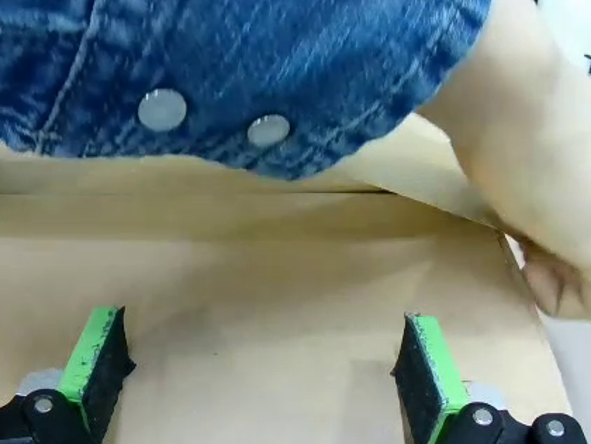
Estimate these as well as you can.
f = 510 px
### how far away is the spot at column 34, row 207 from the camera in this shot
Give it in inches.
Roughly 7.7 in

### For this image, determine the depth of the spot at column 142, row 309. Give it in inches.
Roughly 6.3 in

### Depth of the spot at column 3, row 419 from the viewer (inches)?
Roughly 3.7 in

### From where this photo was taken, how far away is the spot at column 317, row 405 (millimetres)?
Roughly 142 mm

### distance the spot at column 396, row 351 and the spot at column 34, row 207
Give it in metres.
Roughly 0.154 m

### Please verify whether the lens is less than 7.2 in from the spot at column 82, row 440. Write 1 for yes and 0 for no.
1

